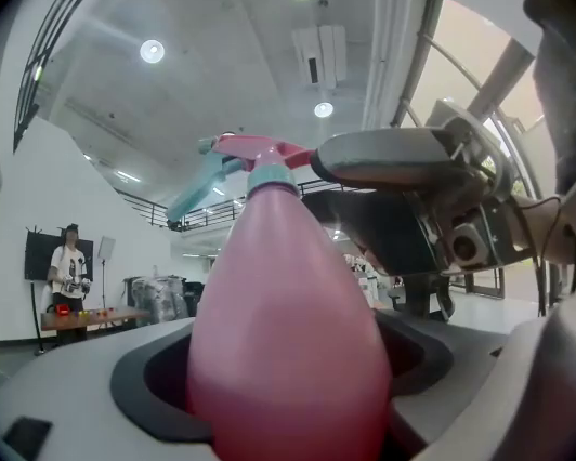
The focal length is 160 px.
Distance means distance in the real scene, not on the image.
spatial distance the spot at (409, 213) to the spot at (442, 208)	0.7 inches
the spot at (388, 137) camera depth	2.5 inches
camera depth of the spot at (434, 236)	2.9 inches
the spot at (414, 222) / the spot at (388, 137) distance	1.9 inches
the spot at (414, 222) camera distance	3.2 inches
